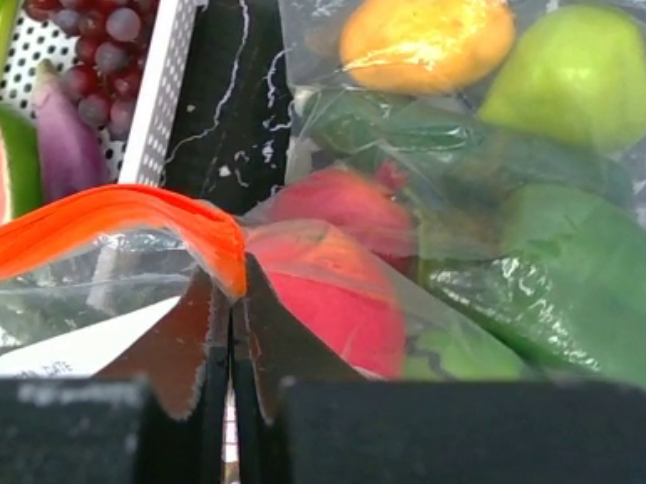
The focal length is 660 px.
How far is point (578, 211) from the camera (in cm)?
26.7
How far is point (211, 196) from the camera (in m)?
0.412
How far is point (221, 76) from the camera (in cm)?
42.5
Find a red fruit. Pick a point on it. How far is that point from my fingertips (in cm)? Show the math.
Where the fingertips would meet: pixel (229, 267), depth ~ 14.9 cm
Red fruit: pixel (340, 198), depth ~ 31.3 cm
Forward = object depth - fingertip depth = 31.3 - 14.9 = 16.4 cm
Right of the fingertips ~ 5.1 cm
Down from the fingertips ~ -1.1 cm
Distance = sqrt(forward**2 + right**2 + down**2) = sqrt(16.4**2 + 5.1**2 + (-1.1)**2) = 17.2 cm
